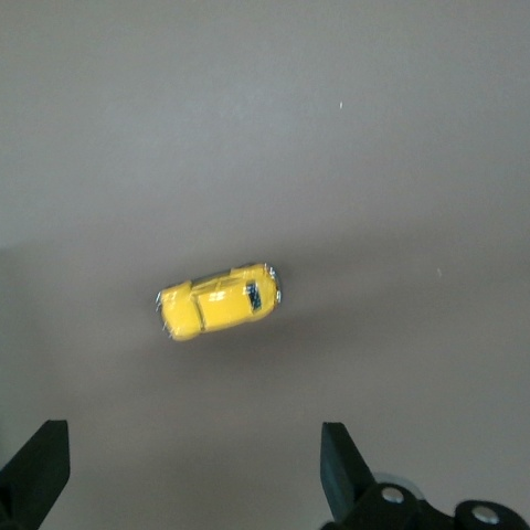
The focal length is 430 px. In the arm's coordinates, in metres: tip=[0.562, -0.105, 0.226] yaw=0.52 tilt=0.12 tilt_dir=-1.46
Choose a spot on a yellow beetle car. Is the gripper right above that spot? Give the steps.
Yellow beetle car: pixel (222, 300)
Where the gripper would land: (223, 295)
Error right in the picture ≈ -0.001 m
Error up in the picture ≈ -0.005 m
Picture right, in the arm's axes = (cos(yaw), sin(yaw)) = (cos(0.52), sin(0.52)) = (0.868, 0.497)
Picture up, in the arm's axes = (-sin(yaw), cos(yaw)) = (-0.497, 0.868)
Move = error right × picture right + error up × picture up = -0.001 × (0.868, 0.497) + (-0.005) × (-0.497, 0.868) = (0.002, -0.005) m
Goal = tip + move = (0.562, -0.105) + (0.002, -0.005) = (0.564, -0.110) m
Length of the move = √(0.002² + (-0.005)²) = 0.005 m
Lined up (within 0.02 m)? 0.005 < 0.02, so yes
